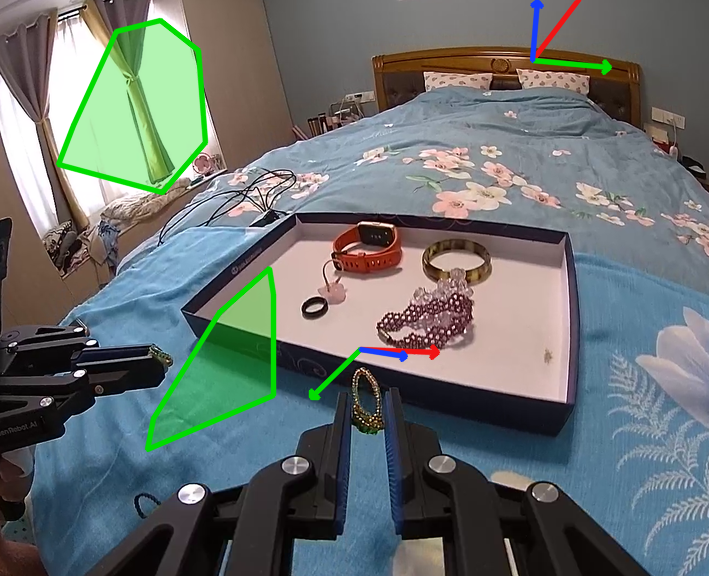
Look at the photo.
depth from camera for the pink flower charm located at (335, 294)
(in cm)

Roughly 28.4 centimeters from the viewpoint.

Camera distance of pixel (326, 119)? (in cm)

The depth is 236.6 centimeters.

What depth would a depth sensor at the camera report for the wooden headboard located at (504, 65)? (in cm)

The wooden headboard located at (504, 65) sits about 159.0 centimeters away.

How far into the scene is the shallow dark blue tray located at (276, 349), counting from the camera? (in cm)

Roughly 21.9 centimeters.

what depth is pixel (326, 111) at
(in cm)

Depth: 257.2 centimeters.

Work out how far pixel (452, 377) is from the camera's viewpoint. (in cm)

Approximately 19.8 centimeters.

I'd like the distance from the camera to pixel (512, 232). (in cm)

I'd say 28.2 centimeters.

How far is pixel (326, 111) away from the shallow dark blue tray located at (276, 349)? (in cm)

Just about 282.2 centimeters.

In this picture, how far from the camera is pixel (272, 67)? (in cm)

Roughly 243.1 centimeters from the viewpoint.

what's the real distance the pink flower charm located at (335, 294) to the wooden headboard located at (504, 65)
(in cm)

I get 213.5 centimeters.

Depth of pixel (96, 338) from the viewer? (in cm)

Pixel (96, 338) sits about 32.4 centimeters away.

